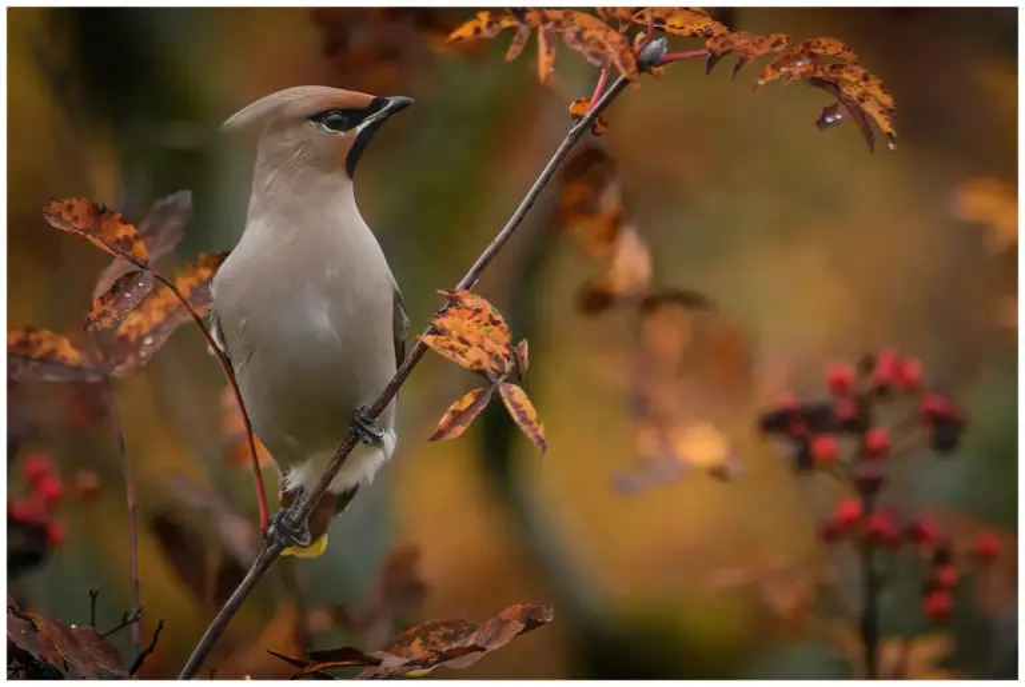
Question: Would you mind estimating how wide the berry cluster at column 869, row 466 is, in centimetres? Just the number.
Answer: 6.8

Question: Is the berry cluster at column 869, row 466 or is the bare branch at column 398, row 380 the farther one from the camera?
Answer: berry cluster

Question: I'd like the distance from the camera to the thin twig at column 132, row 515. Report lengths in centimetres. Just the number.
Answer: 61.9

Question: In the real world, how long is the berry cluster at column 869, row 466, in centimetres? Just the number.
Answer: 10.7

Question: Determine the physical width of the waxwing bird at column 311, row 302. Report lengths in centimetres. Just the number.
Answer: 6.6

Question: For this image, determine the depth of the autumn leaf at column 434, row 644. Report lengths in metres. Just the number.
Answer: 0.550

